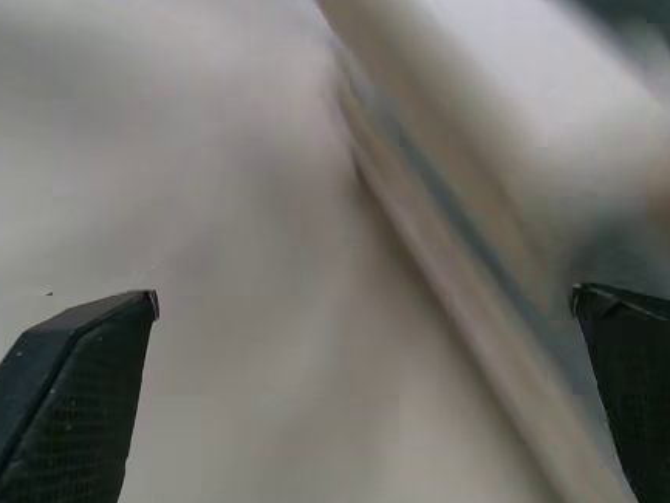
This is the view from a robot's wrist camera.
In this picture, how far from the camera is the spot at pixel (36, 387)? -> around 2.5 inches
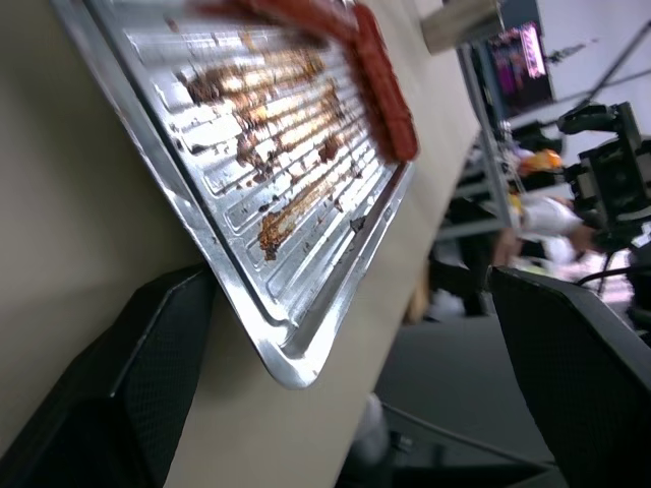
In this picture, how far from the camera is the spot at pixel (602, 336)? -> around 2.4 inches
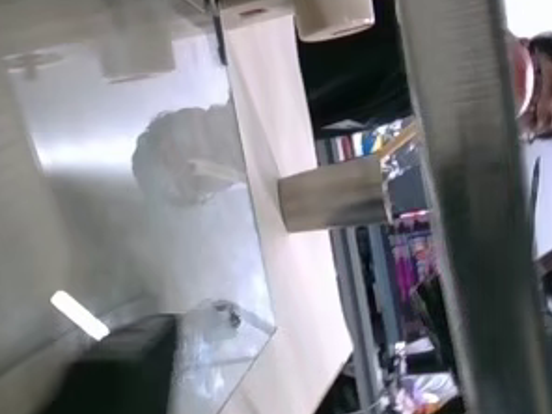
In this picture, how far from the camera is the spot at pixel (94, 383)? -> around 3.1 inches
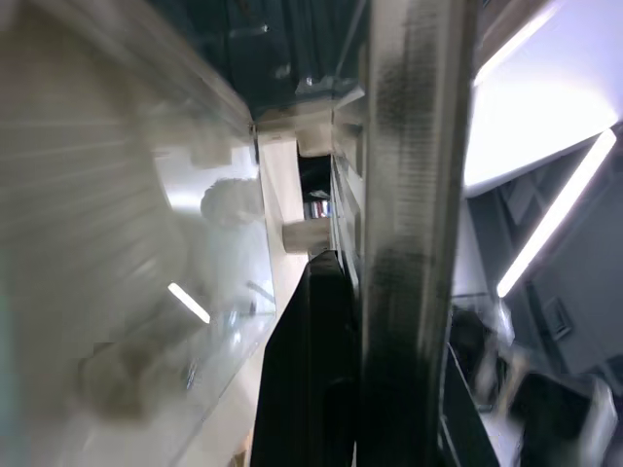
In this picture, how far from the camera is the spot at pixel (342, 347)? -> around 2.4 inches
